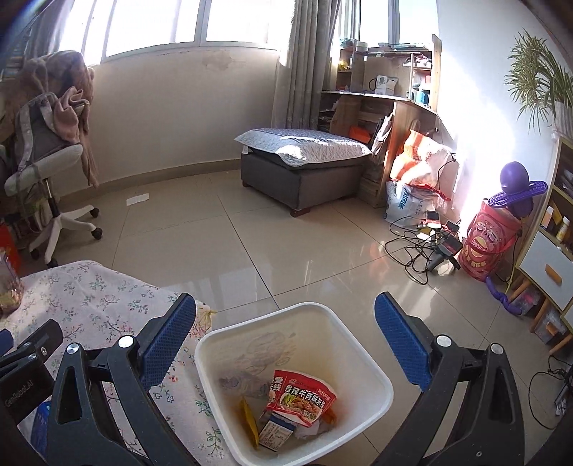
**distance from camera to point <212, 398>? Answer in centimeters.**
Roughly 20 cm from the viewpoint.

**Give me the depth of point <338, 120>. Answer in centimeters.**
About 152 cm.

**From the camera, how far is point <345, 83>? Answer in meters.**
I'd estimate 1.60 m.

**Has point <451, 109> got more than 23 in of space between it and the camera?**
Yes

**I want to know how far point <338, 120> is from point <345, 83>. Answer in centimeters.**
I'd say 50 cm.

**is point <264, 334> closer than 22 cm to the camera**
No

